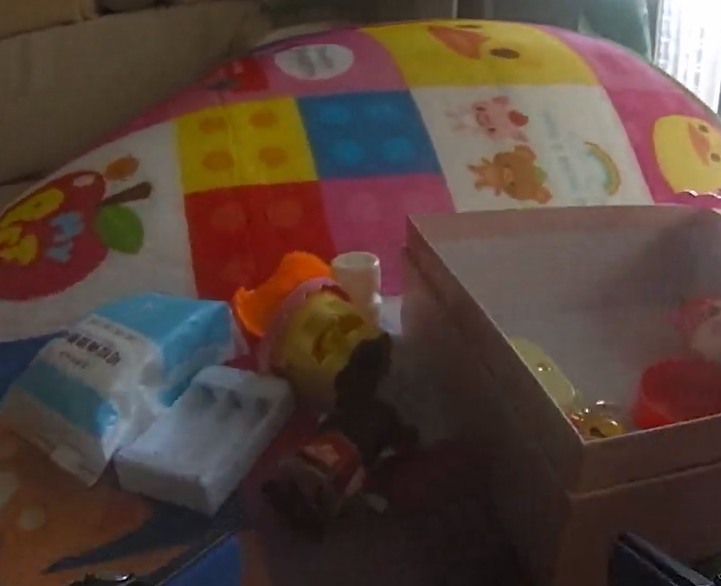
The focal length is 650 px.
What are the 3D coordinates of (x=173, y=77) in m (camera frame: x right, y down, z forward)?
(-0.339, -0.393, 1.091)

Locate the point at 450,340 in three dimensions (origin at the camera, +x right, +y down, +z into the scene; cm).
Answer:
(3.7, 2.0, 26.7)

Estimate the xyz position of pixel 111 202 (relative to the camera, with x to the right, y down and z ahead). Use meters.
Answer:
(-0.175, -0.067, 0.430)

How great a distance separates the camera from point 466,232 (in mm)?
345

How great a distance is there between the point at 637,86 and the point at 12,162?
40.30 inches

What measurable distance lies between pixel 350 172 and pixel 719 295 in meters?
0.275

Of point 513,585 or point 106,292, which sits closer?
point 513,585

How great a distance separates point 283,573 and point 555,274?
23.4 centimetres

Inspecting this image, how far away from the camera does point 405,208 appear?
18.78 inches

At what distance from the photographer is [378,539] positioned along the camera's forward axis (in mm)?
222

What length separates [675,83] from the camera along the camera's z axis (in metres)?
0.633

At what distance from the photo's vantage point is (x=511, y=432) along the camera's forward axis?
210 millimetres

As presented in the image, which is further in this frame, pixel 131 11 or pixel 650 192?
pixel 131 11

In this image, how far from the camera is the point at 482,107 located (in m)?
0.547

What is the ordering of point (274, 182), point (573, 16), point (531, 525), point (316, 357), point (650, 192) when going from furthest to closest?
1. point (573, 16)
2. point (650, 192)
3. point (274, 182)
4. point (316, 357)
5. point (531, 525)

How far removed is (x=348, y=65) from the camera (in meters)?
0.561

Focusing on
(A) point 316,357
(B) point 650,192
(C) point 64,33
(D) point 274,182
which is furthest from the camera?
(C) point 64,33

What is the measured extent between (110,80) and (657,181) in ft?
3.053

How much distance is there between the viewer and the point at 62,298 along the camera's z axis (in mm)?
382

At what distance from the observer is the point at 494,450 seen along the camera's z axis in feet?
0.744

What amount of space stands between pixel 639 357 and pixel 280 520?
21.1 centimetres

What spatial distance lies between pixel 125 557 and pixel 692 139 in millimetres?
624

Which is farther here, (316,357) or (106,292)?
(106,292)
